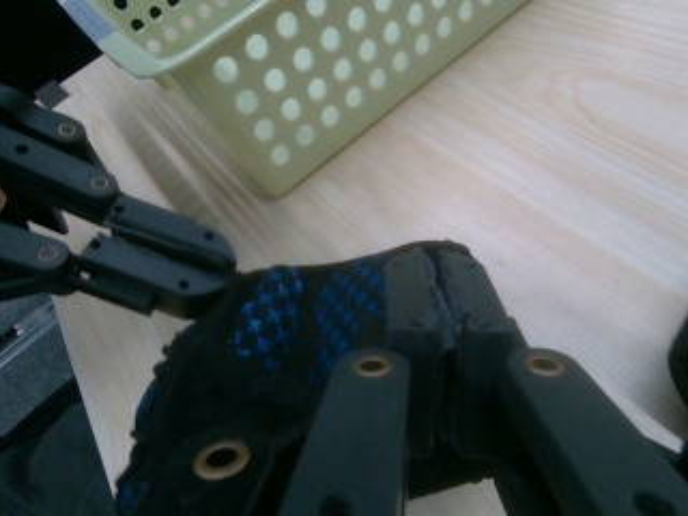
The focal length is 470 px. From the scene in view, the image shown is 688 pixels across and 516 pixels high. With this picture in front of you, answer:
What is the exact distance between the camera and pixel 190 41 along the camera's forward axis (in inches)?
13.97

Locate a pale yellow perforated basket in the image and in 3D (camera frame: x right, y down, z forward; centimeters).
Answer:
(362, 74), at (0.9, -8.6, 21.8)

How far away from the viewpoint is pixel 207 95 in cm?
18.4

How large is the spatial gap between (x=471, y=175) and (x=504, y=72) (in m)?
0.068

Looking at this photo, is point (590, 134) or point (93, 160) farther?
point (590, 134)

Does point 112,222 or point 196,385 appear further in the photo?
point 112,222

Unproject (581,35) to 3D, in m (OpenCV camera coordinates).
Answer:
(0.119, -0.111, 0.222)

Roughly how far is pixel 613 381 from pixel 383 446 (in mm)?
116

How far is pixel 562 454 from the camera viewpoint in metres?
0.050

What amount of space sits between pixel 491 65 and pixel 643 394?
6.89 inches

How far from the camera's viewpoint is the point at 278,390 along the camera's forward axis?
0.106 m

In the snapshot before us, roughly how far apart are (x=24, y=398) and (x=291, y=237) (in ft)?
4.058

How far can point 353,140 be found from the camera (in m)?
0.243

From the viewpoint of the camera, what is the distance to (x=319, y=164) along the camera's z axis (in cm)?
23.6

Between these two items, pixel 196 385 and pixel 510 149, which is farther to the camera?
pixel 510 149

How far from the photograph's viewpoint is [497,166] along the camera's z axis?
19.8cm

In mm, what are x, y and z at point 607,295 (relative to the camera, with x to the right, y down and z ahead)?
(89, 13, 151)

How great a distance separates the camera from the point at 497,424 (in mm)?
72
